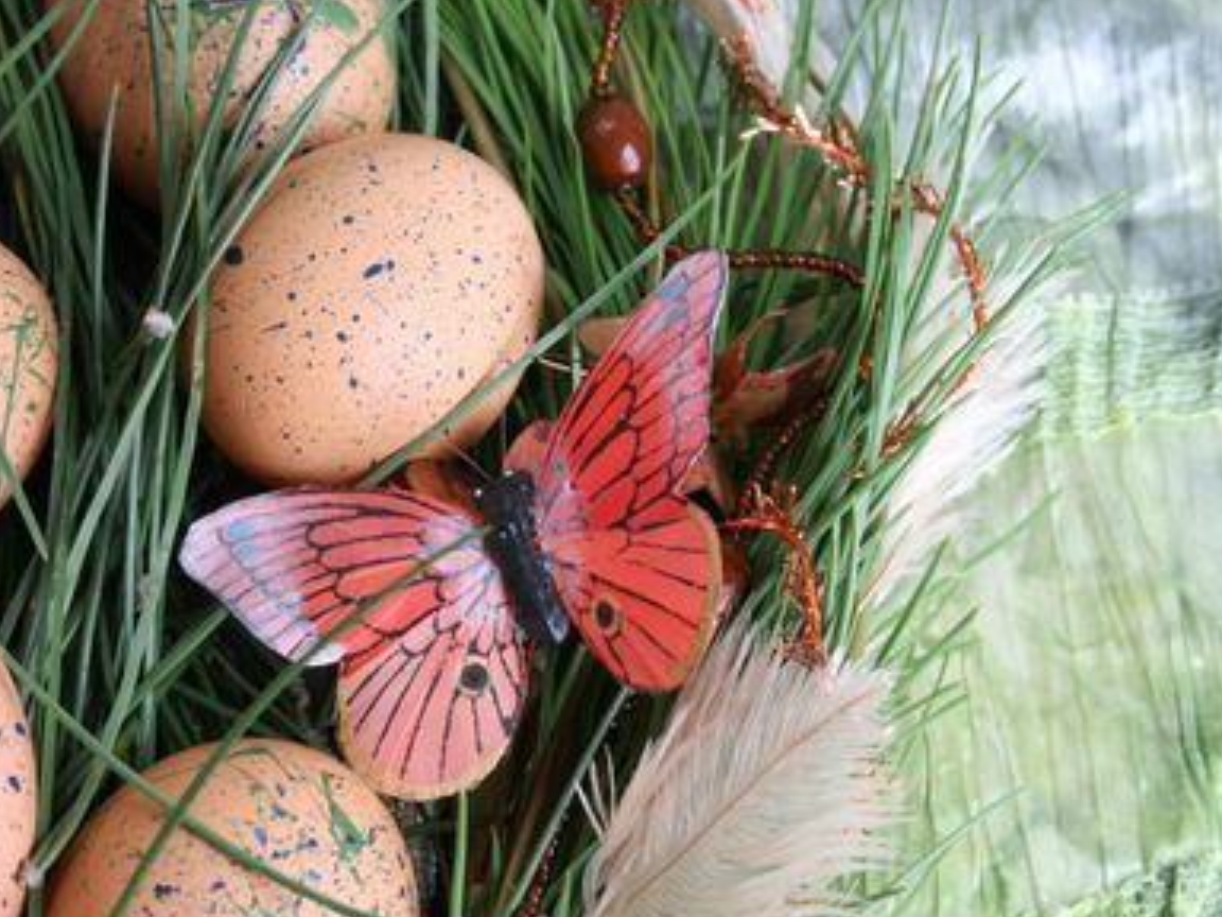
range to the decorative butterfly located at column 498, row 558: 378 mm.
camera-to-white feather located at column 962, row 453 distance: 400 mm.
the speckled egg located at column 367, row 310–the white feather located at column 962, row 453 distance: 90 mm.
the speckled egg located at column 367, row 310 width (real): 43 mm.
the speckled egg located at column 367, row 310 z distance from camera: 376 mm.
